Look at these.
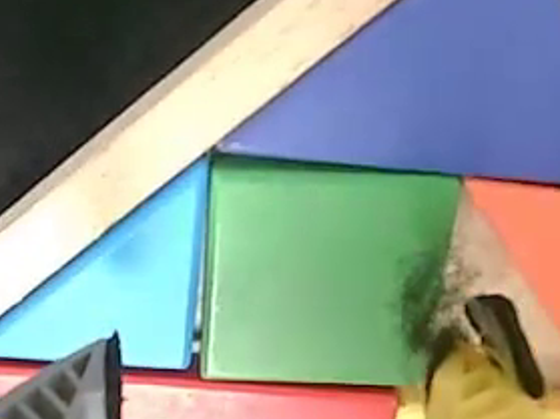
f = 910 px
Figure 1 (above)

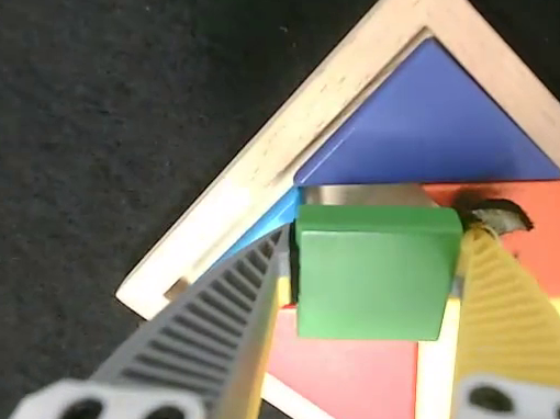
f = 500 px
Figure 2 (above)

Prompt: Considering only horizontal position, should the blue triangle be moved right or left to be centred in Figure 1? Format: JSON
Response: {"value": "right"}

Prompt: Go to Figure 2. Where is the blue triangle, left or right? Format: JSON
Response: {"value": "right"}

